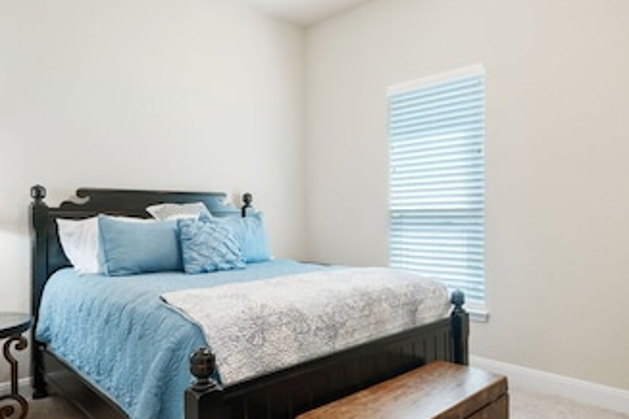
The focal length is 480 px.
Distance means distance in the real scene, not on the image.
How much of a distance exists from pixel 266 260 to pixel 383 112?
5.02 ft

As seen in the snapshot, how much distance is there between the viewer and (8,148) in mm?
3136

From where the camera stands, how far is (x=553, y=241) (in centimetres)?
291

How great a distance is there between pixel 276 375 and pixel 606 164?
2228mm

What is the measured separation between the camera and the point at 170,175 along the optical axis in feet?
12.5

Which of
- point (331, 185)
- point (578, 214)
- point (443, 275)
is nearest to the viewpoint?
point (578, 214)

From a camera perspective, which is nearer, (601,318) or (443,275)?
(601,318)

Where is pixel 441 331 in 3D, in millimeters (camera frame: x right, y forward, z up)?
(667, 2444, -635)

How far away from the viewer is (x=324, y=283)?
223cm

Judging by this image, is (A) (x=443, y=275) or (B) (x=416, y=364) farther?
(A) (x=443, y=275)

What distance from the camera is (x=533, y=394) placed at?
290 cm

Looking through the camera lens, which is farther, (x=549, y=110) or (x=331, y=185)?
(x=331, y=185)

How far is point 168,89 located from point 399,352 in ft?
8.84

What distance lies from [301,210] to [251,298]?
2782 millimetres

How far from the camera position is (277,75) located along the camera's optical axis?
14.8 ft

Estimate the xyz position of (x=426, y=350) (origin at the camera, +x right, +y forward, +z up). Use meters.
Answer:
(0.57, 2.36, -0.71)

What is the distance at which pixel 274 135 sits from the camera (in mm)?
4471

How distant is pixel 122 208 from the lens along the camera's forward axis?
11.4 ft

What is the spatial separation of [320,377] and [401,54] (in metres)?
2.75

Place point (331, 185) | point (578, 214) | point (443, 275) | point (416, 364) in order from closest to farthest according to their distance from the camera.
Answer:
point (416, 364), point (578, 214), point (443, 275), point (331, 185)

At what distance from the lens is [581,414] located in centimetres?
258

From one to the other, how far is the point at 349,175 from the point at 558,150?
1.83m

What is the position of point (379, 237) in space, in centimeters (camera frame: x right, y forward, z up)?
(56, 399, -24)
